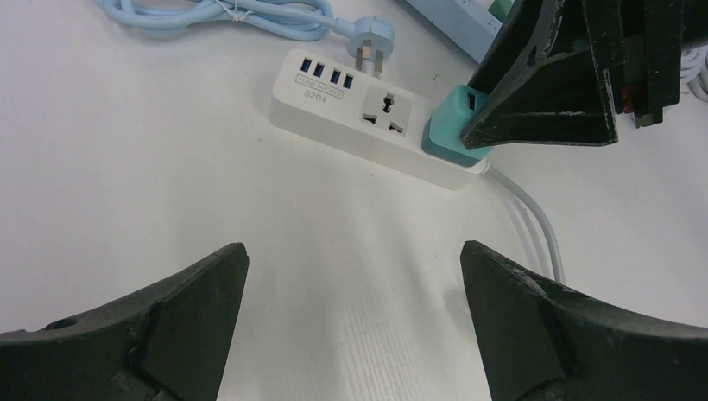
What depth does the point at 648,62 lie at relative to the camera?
0.145 m

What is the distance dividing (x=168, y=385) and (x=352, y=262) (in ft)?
0.541

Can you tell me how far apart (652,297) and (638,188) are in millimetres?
103

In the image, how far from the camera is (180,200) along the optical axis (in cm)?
23.2

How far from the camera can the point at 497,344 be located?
110 mm

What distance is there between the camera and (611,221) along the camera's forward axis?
32.1cm

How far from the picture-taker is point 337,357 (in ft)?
0.729

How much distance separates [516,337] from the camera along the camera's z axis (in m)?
0.098

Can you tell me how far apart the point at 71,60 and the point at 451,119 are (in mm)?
250

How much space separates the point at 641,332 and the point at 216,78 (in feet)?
0.917

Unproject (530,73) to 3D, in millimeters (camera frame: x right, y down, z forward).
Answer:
(82, -59, 173)

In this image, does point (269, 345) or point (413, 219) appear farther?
point (413, 219)

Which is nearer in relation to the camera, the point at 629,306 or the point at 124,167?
the point at 124,167

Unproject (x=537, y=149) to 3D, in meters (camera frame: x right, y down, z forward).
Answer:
(0.163, -0.046, 0.328)

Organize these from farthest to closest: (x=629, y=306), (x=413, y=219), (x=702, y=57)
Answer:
1. (x=702, y=57)
2. (x=629, y=306)
3. (x=413, y=219)

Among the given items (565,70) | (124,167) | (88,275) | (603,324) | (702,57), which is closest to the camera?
(603,324)

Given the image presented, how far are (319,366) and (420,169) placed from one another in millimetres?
149

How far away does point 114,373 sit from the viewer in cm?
6.9

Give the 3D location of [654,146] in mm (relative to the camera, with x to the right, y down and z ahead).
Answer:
(308, -55, 375)

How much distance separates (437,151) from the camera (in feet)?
0.835

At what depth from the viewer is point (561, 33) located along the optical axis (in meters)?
0.149

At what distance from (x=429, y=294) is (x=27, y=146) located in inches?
10.39

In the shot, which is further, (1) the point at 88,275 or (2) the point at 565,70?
(1) the point at 88,275
